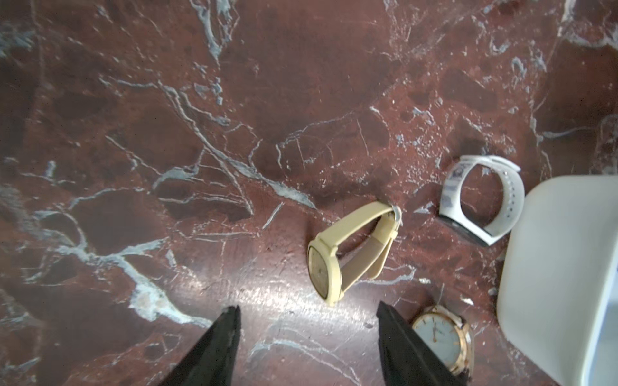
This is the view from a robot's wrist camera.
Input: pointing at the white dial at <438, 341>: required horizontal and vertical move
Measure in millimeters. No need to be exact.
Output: right 96 mm; down 77 mm
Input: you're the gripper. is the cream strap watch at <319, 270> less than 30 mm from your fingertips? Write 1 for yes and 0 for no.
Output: 0
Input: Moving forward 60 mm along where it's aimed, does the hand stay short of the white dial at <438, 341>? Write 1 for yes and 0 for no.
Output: 0
